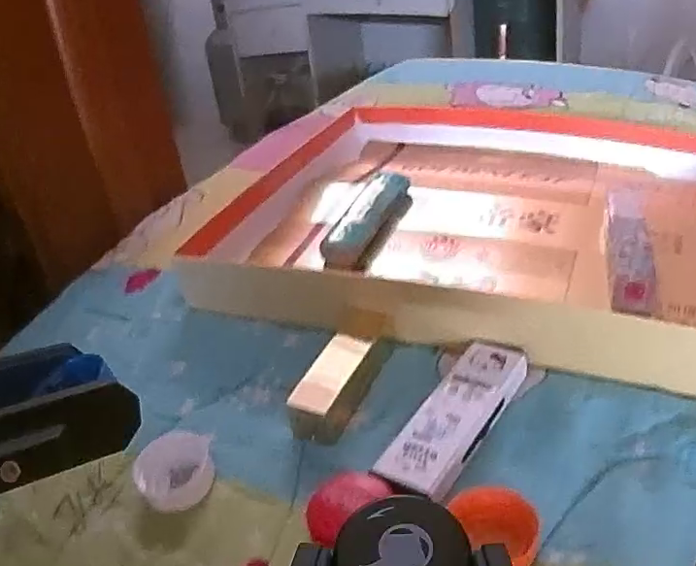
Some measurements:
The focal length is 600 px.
Q: the depth at the point at [688, 259]?
1: 0.280 m
2: 0.524 m
A: 1
Q: Give me the depth of the point at [690, 18].
1: 0.855 m
2: 1.674 m
A: 2
Q: Now determine: the point at [249, 102] or the point at [492, 545], which is farther from the camera?
1: the point at [492, 545]
2: the point at [249, 102]
A: 2
Q: How far from the camera would you say the point at [66, 357] is?
1: 0.158 m
2: 0.231 m
A: 1
Q: Tell me how far into the scene the point at [607, 237] sits, measured from the camera.
1: 0.064 m
2: 0.297 m
3: 0.138 m
4: 0.640 m
A: 2
Q: Given 0.3 m, is the point at [90, 442] nearer the camera than that?
1: No
2: Yes
A: 2
